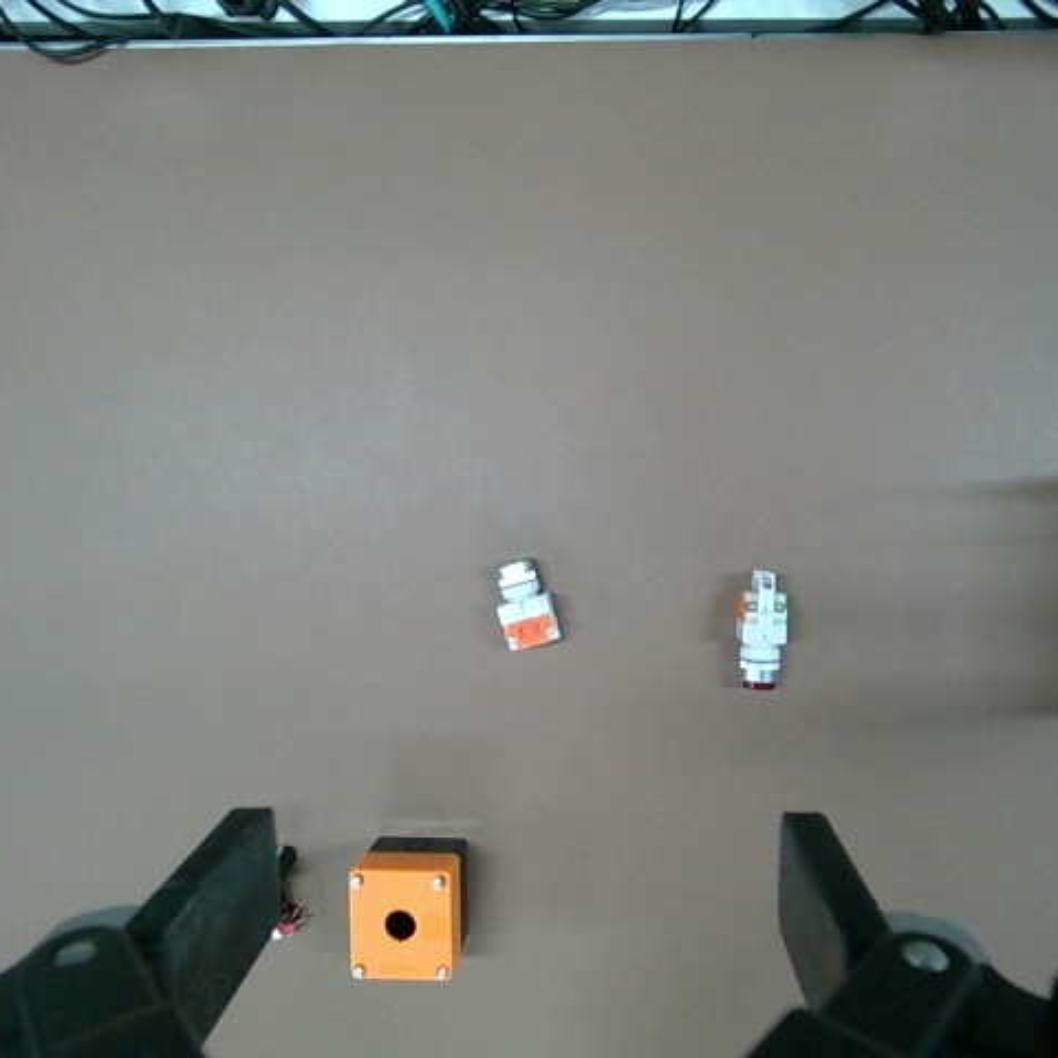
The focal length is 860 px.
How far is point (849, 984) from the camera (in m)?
0.102
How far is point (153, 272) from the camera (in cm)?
64.5
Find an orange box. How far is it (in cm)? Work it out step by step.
Location: (411, 880)
Opposite edges: (349, 909), (463, 909)
Size in pixels = 463 − 349 = 114 px
Real size ≈ 7.9 cm
Depth = focal length × real size ÷ size in pixels = 860 × 7.9 ÷ 114 = 59.6 cm
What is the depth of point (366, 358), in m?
0.638
